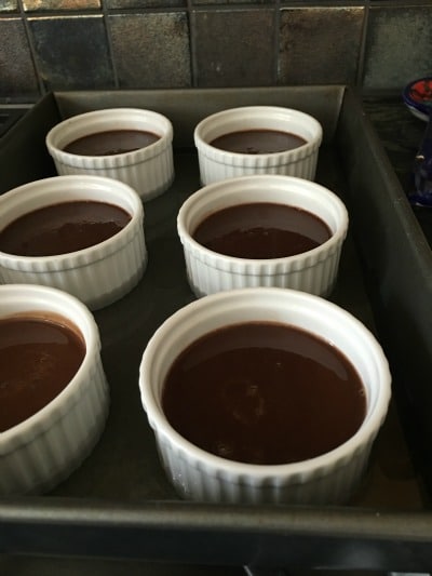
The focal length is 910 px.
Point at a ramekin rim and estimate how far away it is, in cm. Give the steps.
Location: (267, 469)
Opposite edges: (139, 387), (388, 402)
Span in the image = √((388 - 139)² + (402 - 387)²) = 249 px
Real span ≈ 8.8 cm
Depth = focal length · real span / span in the image = 910 · 8.8 / 249 = 32.2 cm
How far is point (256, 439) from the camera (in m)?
0.34
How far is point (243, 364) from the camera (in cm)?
36.6
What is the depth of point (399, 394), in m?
0.38
